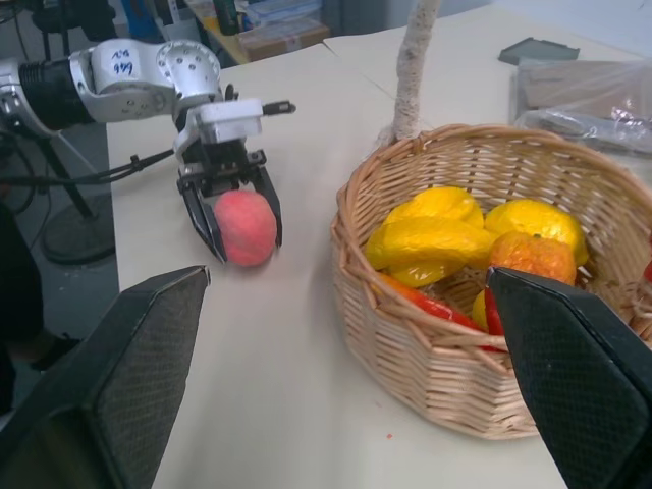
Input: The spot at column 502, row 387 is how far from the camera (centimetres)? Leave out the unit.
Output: 19.3
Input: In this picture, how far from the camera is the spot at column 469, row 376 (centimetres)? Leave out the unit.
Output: 19.5
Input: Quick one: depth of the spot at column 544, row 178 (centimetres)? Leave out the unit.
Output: 30.2
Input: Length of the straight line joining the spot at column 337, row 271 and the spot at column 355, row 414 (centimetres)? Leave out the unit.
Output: 9.1
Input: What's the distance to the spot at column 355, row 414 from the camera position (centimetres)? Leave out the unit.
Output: 25.0
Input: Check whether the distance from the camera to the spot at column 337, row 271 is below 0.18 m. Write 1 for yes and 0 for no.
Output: 0
